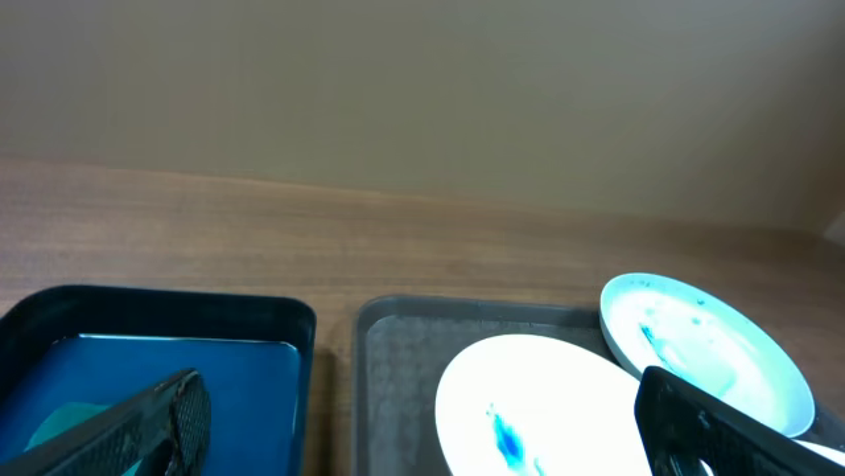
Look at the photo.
How far am I from the liquid at pixel (93,370), measured at the fingertips, in cm? Round it. Leave out the unit.
29
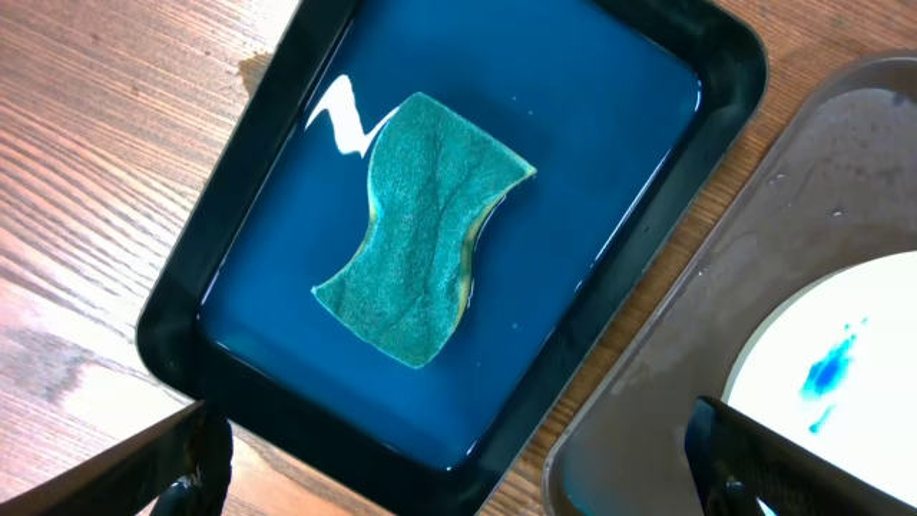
How far am I from the tray at pixel (807,224), measured at the fingertips, in cm? Round it. Leave out the unit.
24
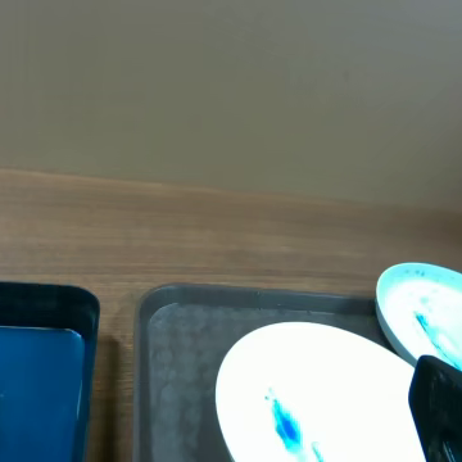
How far am I from the tray at pixel (195,318), measured at the fingertips, in cm? Round it. Leave out the unit.
28
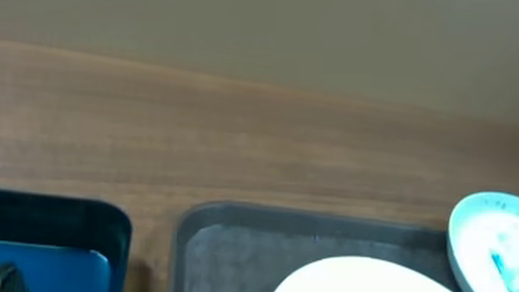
How far am I from the tray at pixel (245,242), measured at the fingertips, in cm? Round it. Leave out the unit.
30
